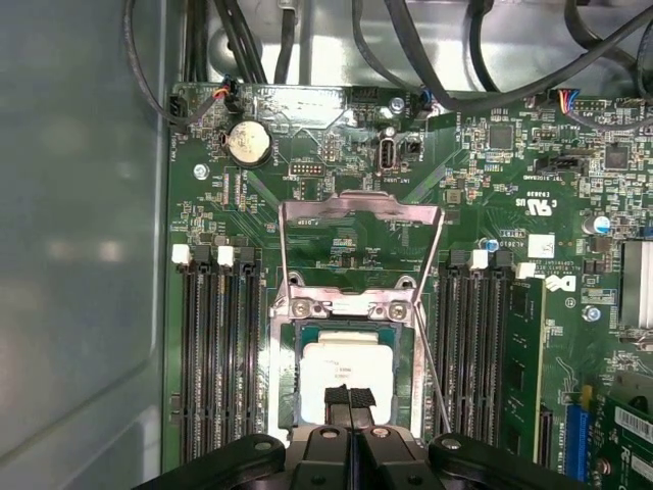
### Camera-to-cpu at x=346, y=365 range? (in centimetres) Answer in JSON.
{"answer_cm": 19.3}

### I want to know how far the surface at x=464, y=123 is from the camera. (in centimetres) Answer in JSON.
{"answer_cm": 20.0}

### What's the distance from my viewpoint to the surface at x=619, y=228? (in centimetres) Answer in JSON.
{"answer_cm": 20.0}

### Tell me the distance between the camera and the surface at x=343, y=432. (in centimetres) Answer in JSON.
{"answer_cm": 11.5}

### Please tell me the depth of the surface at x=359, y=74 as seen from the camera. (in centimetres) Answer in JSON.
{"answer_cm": 21.2}

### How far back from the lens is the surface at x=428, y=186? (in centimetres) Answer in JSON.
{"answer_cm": 20.0}

